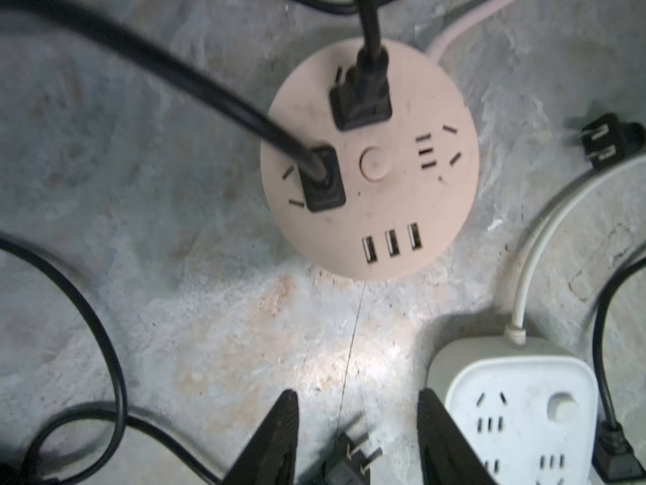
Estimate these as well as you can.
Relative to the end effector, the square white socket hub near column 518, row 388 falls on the right.
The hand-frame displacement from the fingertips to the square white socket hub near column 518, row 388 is 9.2 centimetres to the right, 5.2 centimetres down and 4.3 centimetres forward.
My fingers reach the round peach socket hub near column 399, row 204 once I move 2.2 centimetres to the right, 4.1 centimetres up and 7.0 centimetres forward.
